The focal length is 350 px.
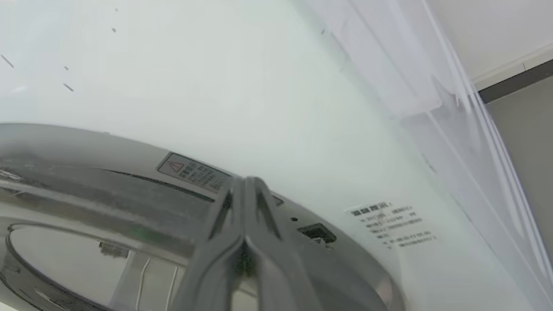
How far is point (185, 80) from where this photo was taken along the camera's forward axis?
15.8 centimetres

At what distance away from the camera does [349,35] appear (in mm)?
150

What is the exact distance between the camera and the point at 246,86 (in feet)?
0.52

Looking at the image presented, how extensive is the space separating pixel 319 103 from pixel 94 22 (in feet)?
0.34

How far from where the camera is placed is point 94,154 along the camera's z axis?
0.20 m

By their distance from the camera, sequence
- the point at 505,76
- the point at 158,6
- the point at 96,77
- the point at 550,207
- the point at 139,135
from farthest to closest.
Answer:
the point at 505,76, the point at 550,207, the point at 139,135, the point at 96,77, the point at 158,6

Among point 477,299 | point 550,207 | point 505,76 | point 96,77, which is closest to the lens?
point 96,77

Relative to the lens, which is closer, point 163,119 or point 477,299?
point 163,119

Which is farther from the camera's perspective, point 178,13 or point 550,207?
point 550,207

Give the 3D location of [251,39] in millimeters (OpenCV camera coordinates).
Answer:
(-11, -46, 141)

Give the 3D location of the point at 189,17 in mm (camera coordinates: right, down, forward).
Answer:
(-35, -54, 137)

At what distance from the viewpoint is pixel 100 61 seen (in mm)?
156

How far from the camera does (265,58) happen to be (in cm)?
14.6

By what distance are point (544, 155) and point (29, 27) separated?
2.717 feet

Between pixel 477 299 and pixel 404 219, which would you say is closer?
pixel 404 219

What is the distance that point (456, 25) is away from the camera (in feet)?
2.49

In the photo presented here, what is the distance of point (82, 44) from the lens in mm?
151

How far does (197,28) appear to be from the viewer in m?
0.14

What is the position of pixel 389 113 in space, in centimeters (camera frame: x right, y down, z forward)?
(5.0, -1.9, 16.4)

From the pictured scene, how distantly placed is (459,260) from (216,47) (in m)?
0.21

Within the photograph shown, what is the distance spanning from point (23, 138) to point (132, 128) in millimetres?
76

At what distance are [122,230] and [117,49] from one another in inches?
3.20

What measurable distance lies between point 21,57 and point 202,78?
0.302 feet
